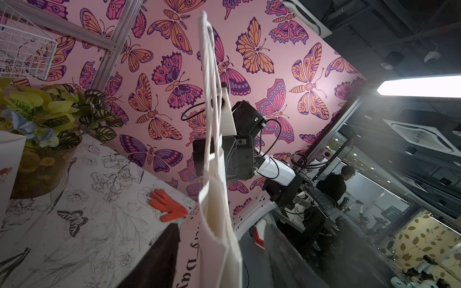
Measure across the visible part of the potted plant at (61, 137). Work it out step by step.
True size: about 26.3 cm
Opposite edges: (61, 84), (62, 176)
Size in pixels = sqrt((62 - 61)^2 + (176 - 84)^2) = 92 px
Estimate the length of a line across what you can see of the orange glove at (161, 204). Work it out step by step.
True size: about 14.8 cm
Opposite edges: (150, 195), (177, 218)
Size in pixels = sqrt((177 - 150)^2 + (218 - 195)^2) = 35 px
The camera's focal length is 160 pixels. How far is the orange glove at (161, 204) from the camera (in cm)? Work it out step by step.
Distance = focal length * true size / size in pixels = 160 * 14.8 / 35 = 67.7 cm
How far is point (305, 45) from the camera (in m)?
0.681
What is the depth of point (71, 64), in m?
0.569
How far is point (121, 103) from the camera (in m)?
0.748
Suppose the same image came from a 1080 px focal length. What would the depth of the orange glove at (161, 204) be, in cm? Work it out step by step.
Distance = focal length * true size / size in pixels = 1080 * 14.8 / 35 = 456.7 cm
